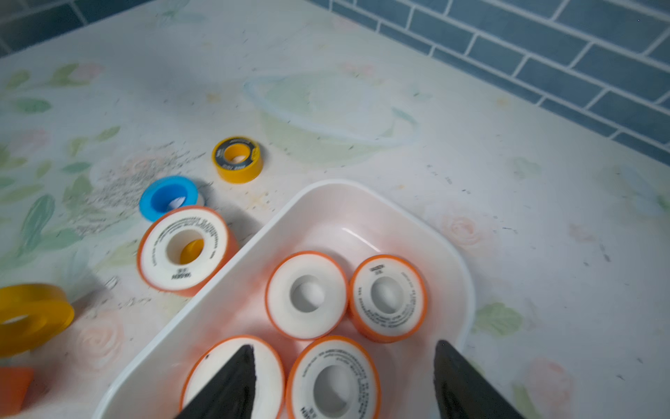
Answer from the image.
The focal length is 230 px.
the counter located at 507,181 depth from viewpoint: 32.3 centimeters
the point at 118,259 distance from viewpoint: 23.1 centimeters
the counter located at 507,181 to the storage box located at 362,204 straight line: 22.8 centimeters
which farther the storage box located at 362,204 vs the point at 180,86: The point at 180,86
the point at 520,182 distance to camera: 32.5 centimeters
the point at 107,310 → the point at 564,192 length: 54.0 centimeters
